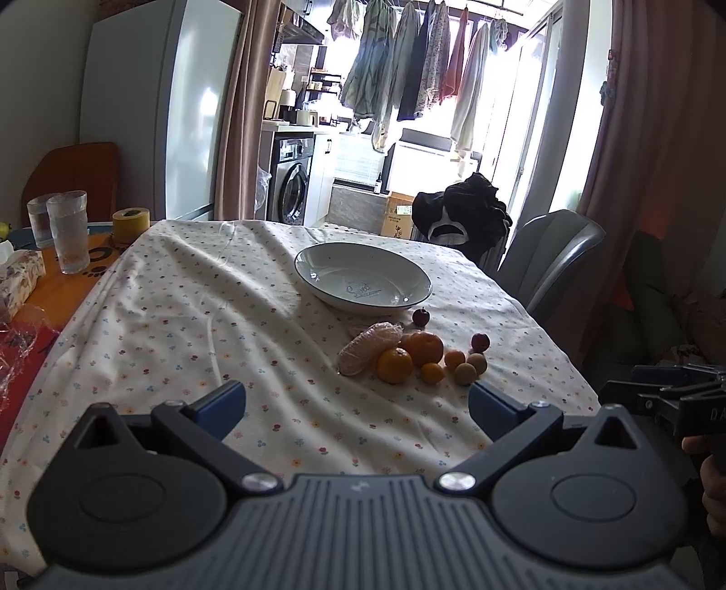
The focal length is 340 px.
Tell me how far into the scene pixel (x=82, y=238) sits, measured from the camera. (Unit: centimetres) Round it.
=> 40 centimetres
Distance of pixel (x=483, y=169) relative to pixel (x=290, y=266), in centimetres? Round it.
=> 266 centimetres
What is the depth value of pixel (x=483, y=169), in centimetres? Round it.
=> 263 centimetres
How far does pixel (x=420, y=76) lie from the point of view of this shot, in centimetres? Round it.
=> 182 centimetres
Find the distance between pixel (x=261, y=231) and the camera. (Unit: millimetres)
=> 648 millimetres
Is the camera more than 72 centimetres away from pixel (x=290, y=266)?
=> no
